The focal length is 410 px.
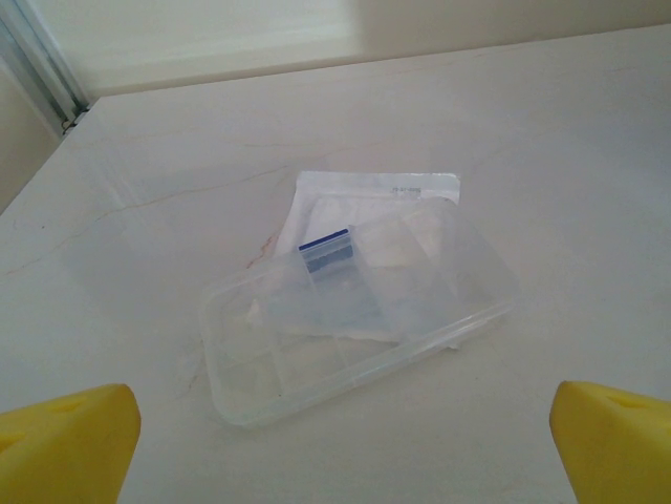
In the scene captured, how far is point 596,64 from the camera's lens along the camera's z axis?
1.066 feet

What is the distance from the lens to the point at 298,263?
0.684 feet

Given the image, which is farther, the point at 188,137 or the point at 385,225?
the point at 188,137

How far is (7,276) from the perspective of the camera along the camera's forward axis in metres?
0.248

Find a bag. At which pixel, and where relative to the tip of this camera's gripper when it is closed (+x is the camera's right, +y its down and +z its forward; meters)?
[409,188], offset (0.040, -0.071, 0.142)

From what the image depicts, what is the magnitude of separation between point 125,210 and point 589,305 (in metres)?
0.278

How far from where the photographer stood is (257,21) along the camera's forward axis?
1.297 ft

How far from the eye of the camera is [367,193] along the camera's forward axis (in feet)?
0.793

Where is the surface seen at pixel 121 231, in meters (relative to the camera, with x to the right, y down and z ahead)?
(-0.138, -0.013, 0.263)

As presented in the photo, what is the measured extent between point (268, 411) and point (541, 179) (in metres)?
0.197

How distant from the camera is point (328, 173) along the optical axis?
0.849ft

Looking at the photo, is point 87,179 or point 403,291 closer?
point 403,291

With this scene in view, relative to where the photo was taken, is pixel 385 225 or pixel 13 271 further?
pixel 13 271

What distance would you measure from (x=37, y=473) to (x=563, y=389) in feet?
0.328

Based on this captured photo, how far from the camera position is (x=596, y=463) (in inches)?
3.08

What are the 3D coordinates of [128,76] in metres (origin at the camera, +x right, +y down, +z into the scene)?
(-0.221, -0.187, 0.435)

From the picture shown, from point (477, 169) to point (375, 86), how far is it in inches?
5.66

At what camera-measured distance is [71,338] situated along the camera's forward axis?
8.20 inches
